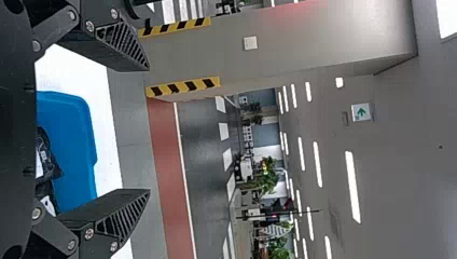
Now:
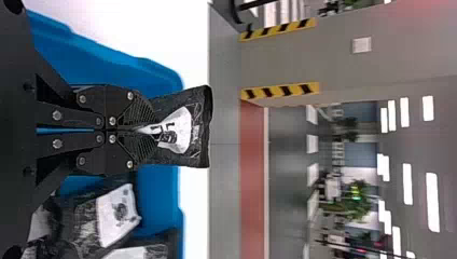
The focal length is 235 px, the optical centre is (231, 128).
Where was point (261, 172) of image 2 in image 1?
[178, 165]
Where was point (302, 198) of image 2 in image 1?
[221, 182]
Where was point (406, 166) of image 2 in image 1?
[299, 139]
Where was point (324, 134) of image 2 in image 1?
[235, 120]
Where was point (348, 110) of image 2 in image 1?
[252, 97]
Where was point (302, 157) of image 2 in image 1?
[216, 144]
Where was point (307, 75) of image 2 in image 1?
[207, 70]
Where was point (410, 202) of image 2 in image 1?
[303, 168]
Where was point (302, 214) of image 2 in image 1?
[222, 197]
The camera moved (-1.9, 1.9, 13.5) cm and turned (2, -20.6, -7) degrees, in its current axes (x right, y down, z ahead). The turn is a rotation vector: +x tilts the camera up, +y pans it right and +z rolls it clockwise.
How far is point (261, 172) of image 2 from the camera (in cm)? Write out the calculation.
In image 1: (178, 165)
Lens distortion: small
Without the rotation = (178, 165) rotated by (-2, 20.6, 7) degrees = (259, 171)
Parallax in x = 259 − 261 = -2 px, too small to triangulate
Estimated depth ≈ 301.0 cm
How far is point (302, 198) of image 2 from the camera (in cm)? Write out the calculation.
In image 1: (221, 182)
Lens distortion: small
Without the rotation = (221, 182) rotated by (-2, 20.6, 7) degrees = (301, 197)
Parallax in x = 301 − 302 = -1 px, too small to triangulate
Estimated depth ≈ 536.7 cm
